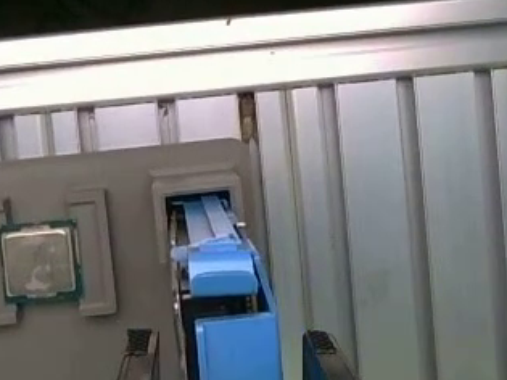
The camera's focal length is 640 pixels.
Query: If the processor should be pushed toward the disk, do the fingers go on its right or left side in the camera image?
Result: Left.
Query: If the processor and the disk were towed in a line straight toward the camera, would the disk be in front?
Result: Yes.
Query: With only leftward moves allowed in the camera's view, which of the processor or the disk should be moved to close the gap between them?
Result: The disk.
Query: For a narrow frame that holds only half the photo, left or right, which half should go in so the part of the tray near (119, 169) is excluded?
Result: Right.
